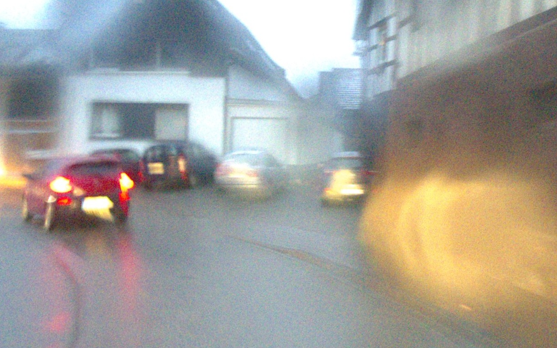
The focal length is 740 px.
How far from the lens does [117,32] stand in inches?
1174

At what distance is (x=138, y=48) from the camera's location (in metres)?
29.7

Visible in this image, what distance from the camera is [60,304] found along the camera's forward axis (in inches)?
319

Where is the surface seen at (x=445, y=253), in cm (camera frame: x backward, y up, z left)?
(-1035, -107, -237)

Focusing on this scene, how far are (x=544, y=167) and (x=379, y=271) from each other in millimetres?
2573

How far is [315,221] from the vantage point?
1688 centimetres

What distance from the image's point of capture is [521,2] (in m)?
8.24

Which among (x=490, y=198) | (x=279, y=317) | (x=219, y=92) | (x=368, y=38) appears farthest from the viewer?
(x=219, y=92)

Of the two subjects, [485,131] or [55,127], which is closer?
[485,131]

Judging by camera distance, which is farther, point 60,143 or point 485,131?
point 60,143

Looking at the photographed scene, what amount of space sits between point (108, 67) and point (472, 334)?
2575 centimetres

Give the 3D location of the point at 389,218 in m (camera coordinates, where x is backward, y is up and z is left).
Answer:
(-12.96, -0.76, -1.96)

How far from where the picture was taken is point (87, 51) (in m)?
30.2

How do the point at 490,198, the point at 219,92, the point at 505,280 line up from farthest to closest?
the point at 219,92 > the point at 490,198 > the point at 505,280

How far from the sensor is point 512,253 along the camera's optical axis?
8418 millimetres

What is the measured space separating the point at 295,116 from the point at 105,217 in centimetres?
1460

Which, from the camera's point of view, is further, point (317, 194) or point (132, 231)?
point (317, 194)

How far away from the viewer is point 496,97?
8899mm

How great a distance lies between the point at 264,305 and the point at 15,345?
8.64 feet

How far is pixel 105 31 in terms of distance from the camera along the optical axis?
98.1 ft

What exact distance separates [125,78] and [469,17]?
22.0 metres

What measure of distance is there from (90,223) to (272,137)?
47.8ft

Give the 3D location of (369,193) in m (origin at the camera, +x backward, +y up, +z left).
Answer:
(-20.59, -0.53, -2.56)
